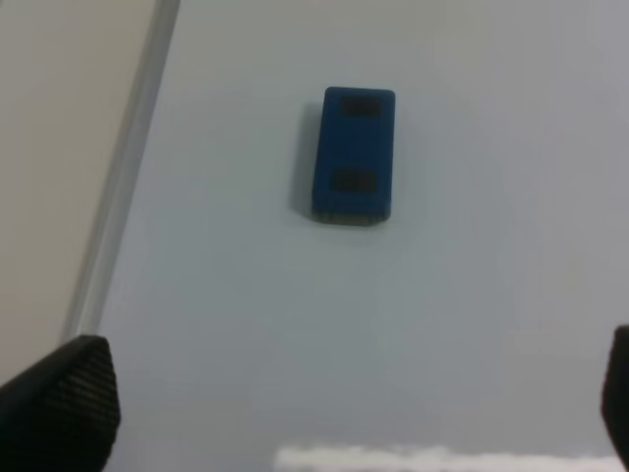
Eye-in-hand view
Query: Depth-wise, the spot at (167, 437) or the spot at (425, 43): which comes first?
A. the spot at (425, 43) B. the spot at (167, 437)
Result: B.
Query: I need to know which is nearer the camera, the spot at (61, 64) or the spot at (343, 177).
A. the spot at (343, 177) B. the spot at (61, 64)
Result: A.
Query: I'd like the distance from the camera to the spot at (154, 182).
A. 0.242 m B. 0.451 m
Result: B.
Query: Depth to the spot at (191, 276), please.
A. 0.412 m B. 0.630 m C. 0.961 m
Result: A.
